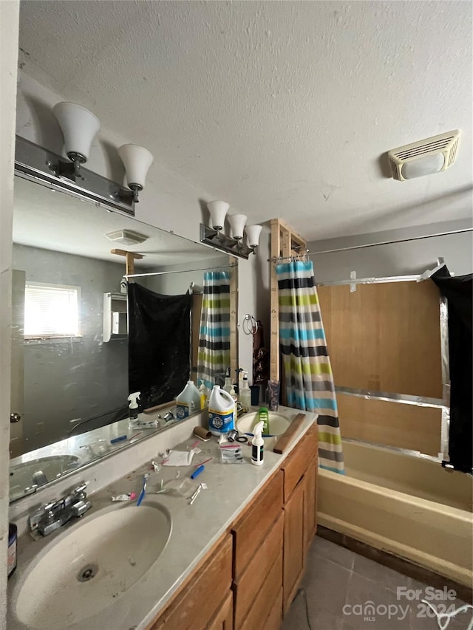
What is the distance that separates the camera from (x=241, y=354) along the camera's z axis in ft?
5.79

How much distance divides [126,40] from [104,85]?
0.58 feet

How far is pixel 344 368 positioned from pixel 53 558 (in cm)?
222

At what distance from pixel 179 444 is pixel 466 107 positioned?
6.12 feet

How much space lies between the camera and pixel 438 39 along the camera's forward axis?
693 millimetres

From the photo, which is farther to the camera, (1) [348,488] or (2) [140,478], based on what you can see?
(1) [348,488]

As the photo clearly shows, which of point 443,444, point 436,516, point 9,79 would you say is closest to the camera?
point 9,79

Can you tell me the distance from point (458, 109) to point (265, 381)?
1851 millimetres

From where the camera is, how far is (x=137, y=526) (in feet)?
2.62

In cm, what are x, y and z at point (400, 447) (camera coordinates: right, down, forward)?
(138, 111, 203)

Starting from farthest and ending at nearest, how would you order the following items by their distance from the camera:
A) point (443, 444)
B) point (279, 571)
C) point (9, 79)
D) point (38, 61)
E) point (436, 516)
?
point (443, 444), point (436, 516), point (279, 571), point (38, 61), point (9, 79)

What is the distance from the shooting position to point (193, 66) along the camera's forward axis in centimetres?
75

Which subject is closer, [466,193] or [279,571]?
[279,571]

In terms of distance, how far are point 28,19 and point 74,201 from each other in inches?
17.4

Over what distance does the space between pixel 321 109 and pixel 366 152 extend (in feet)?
1.25

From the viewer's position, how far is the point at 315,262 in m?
2.48

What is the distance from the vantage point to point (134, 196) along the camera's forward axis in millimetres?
1004

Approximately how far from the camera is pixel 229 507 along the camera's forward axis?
798 mm

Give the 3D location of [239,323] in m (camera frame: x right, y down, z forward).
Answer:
(0.02, 0.06, 1.75)

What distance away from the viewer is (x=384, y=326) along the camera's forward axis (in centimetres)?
213

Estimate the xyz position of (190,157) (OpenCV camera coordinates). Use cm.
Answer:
(-22, -75, 115)

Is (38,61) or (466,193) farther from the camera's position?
(466,193)

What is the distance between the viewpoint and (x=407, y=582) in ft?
4.45
